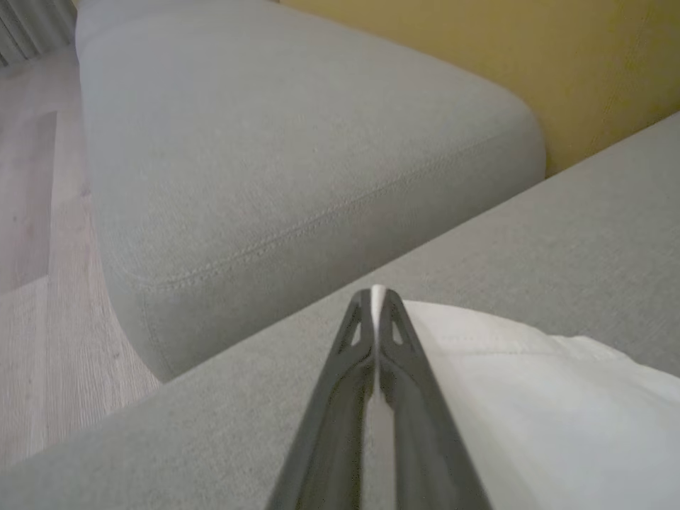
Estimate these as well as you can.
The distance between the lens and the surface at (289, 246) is 13.0 in.
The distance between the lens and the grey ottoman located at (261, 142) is 15.3 in.
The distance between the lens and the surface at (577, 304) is 7.1 in.
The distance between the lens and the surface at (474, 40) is 21.0 in.
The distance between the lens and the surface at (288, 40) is 24.8 in.
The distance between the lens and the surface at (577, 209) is 9.5 in.
